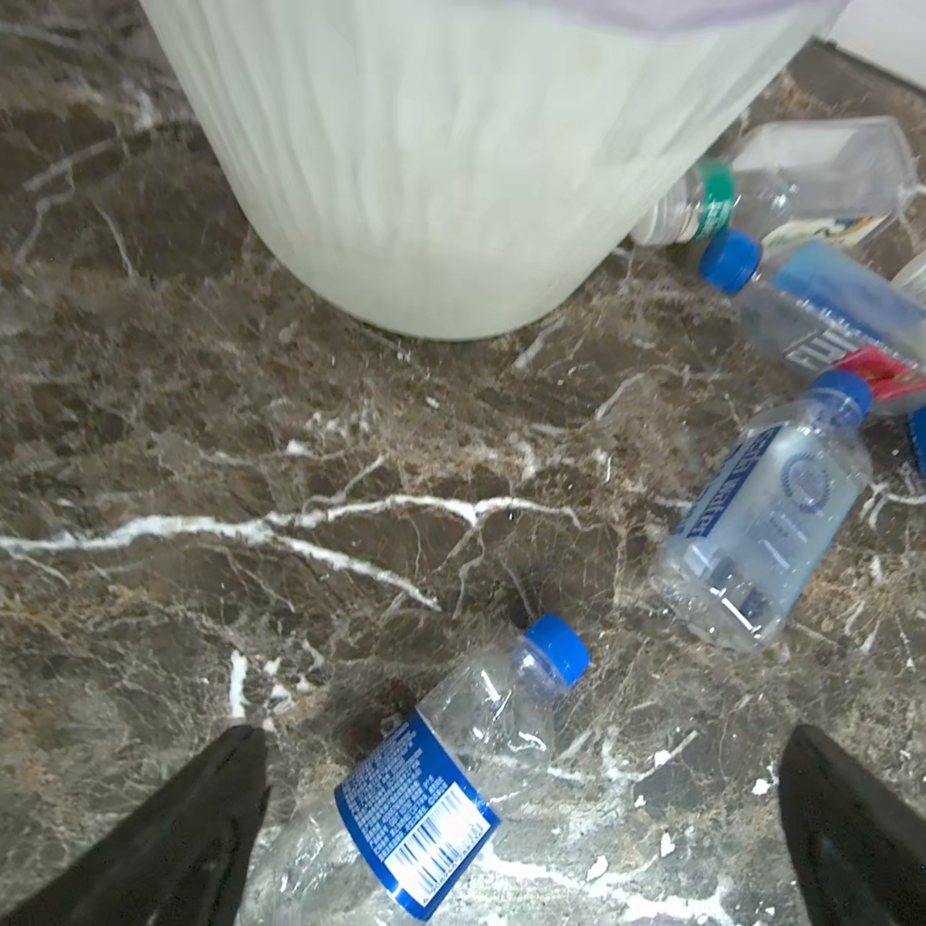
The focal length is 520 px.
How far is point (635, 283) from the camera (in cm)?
31.6
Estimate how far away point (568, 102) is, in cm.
11.9
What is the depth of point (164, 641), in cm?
22.3
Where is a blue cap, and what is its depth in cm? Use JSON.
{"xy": [551, 634], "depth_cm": 23.3}
